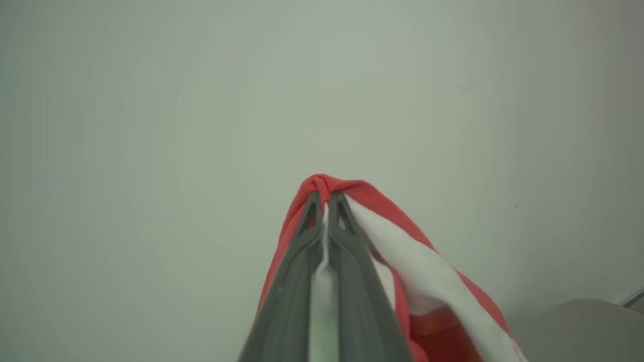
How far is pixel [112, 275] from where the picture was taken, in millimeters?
around 379 millimeters
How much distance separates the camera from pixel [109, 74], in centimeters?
around 36.3 centimeters
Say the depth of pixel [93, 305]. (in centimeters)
around 37.5 centimeters
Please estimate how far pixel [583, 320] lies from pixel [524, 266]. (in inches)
around 5.9 inches
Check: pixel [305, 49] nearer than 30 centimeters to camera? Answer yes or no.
no
